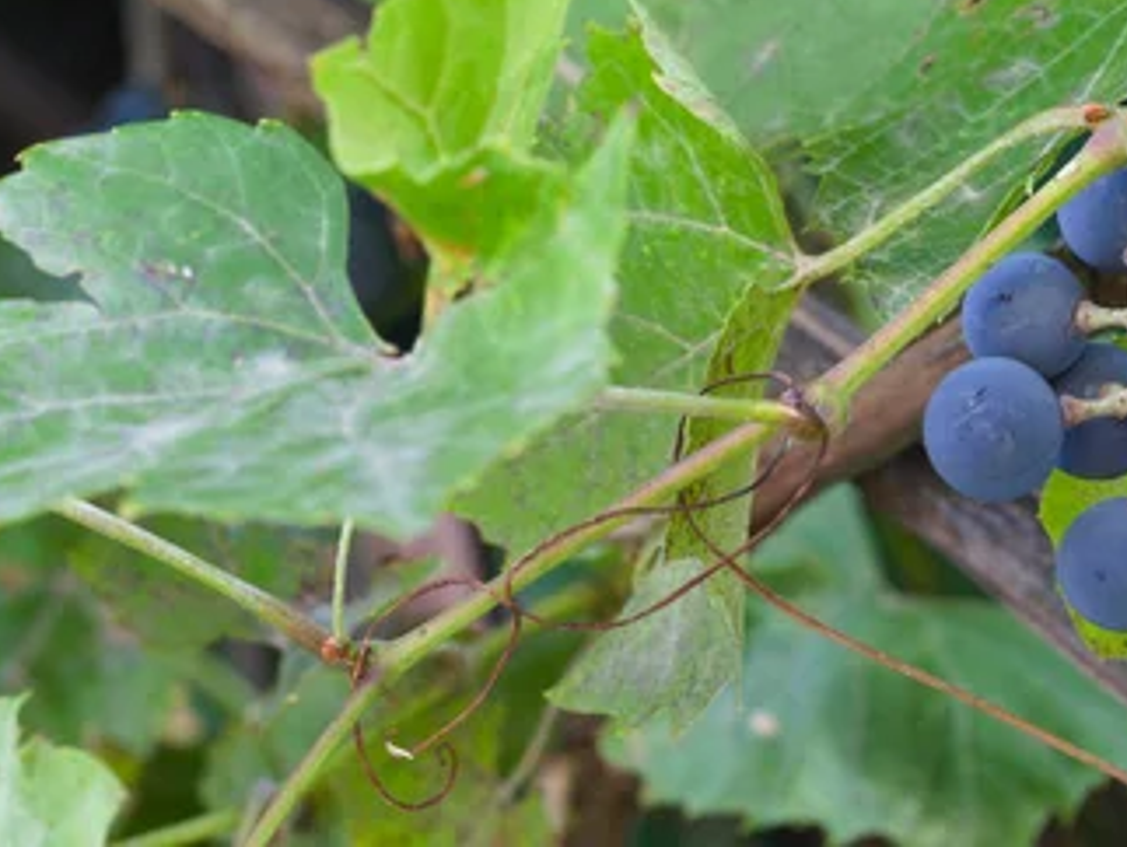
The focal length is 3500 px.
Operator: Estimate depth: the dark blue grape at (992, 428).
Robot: The camera sees the dark blue grape at (992, 428) at a depth of 242 mm.
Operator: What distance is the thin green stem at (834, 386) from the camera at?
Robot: The thin green stem at (834, 386) is at a depth of 249 mm.
